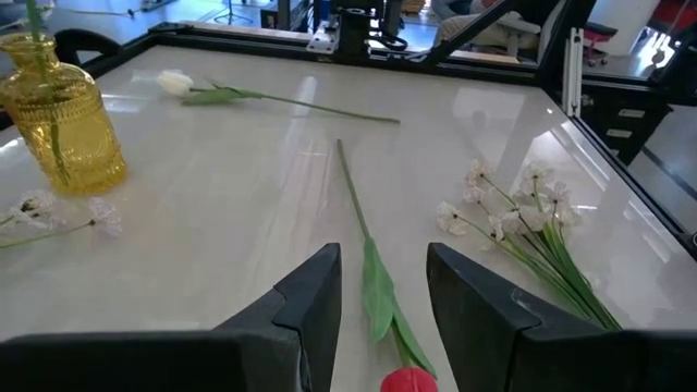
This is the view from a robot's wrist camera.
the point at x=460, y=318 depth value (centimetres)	8
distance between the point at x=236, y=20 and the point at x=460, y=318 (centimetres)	378
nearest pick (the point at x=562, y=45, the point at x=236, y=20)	point at x=562, y=45
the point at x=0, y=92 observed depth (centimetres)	26
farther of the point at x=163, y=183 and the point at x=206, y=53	point at x=206, y=53
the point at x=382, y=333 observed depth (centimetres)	21
